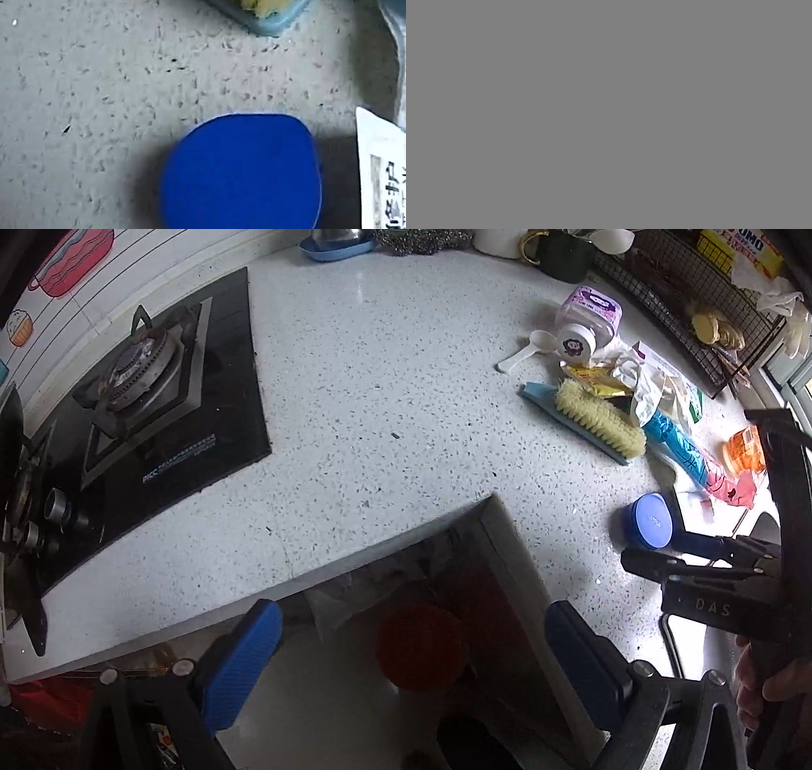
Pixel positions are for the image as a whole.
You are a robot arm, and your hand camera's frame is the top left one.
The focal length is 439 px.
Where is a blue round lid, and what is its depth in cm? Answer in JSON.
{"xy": [242, 193], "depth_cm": 11.5}
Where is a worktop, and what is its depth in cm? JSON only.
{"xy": [67, 40], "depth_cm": 16.8}
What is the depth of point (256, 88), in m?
0.152
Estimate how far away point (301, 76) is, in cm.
15.0
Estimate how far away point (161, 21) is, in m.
0.163
